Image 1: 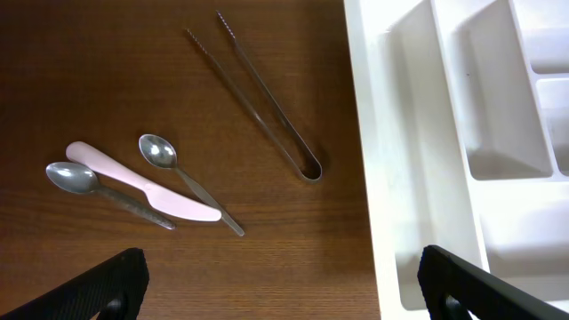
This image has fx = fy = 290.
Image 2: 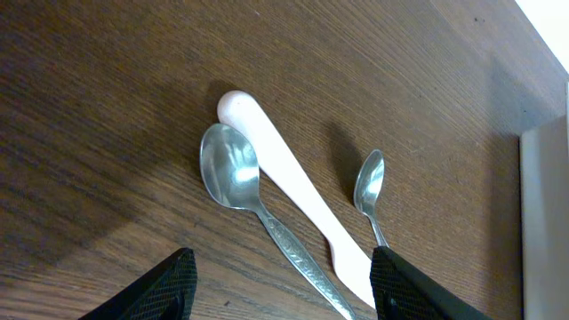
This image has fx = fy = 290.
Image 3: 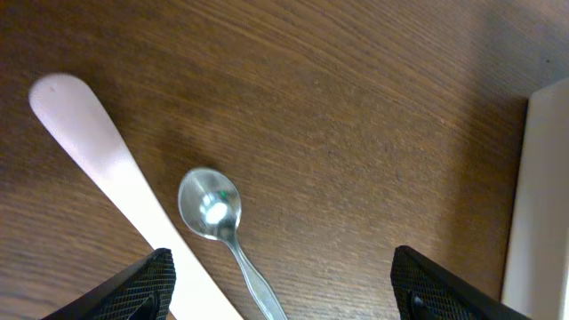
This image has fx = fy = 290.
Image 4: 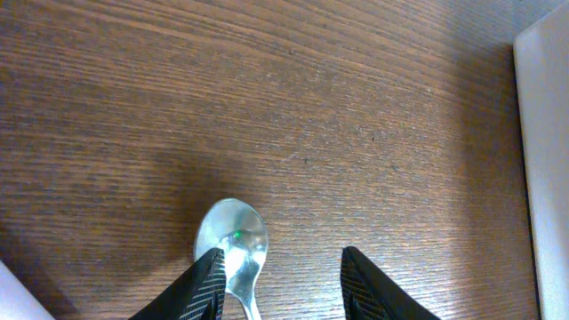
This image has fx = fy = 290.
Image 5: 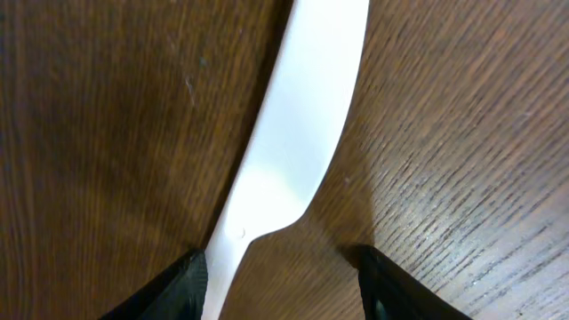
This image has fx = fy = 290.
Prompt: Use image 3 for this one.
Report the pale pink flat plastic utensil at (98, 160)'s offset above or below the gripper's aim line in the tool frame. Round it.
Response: up by 2 centimetres

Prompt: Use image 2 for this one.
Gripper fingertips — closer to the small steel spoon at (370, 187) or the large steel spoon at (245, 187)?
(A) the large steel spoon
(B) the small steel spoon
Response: (A)

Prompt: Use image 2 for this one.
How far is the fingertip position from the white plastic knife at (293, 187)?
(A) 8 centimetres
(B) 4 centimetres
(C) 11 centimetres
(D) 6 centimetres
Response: (D)

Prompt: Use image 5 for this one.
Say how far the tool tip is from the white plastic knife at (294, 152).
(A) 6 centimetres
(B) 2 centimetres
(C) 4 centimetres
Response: (C)

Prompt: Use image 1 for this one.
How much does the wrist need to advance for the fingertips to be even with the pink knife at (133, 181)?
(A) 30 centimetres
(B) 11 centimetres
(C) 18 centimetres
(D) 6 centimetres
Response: (C)

